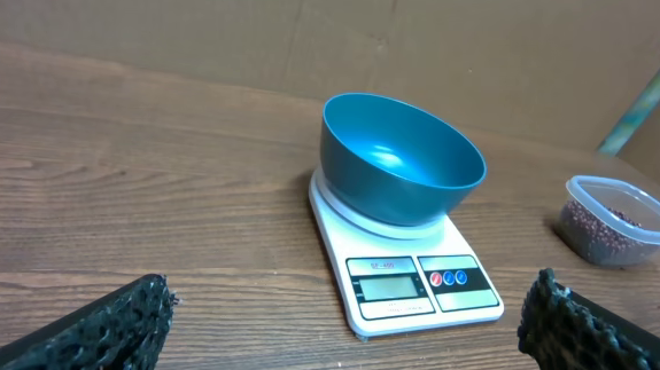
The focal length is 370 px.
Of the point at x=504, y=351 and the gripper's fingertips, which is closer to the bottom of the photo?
The point at x=504, y=351 is nearer the bottom of the photo than the gripper's fingertips.
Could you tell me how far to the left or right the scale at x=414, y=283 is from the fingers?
That's 5.2 cm right.
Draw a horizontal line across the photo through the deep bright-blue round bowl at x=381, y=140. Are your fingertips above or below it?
In the photo, the fingertips are below the deep bright-blue round bowl at x=381, y=140.
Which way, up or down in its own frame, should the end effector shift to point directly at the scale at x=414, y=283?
In the gripper's frame, the vertical direction toward the scale at x=414, y=283 is down.
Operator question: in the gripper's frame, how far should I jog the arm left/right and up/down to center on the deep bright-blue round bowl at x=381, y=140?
It's 3.2 cm right and 9.5 cm down in the gripper's frame.
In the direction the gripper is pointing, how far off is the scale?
Roughly 17.1 cm.
